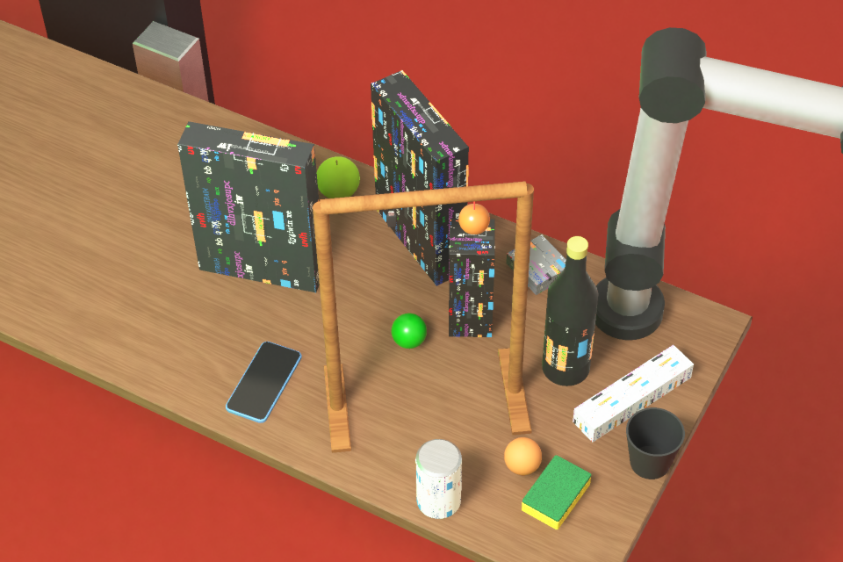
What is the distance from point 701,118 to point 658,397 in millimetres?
1766

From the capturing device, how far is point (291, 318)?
2.783 m

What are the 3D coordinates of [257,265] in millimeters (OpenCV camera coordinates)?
(-267, -25, 2798)

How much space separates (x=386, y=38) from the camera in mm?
4495

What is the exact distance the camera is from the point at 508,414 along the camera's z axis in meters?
2.655

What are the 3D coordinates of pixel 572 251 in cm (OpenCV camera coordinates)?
(21.9, -4.2, 247.6)

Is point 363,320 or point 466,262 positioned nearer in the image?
point 466,262

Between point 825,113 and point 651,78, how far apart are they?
24.8 centimetres

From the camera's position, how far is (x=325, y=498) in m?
3.613

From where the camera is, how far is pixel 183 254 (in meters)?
2.871

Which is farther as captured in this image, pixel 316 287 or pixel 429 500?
pixel 316 287

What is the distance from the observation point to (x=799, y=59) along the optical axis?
174.44 inches

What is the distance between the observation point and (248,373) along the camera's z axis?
2704mm

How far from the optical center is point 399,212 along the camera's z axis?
2.830m

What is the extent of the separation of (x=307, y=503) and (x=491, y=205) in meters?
0.927

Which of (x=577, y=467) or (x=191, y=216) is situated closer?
(x=577, y=467)

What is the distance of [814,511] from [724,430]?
26.2cm
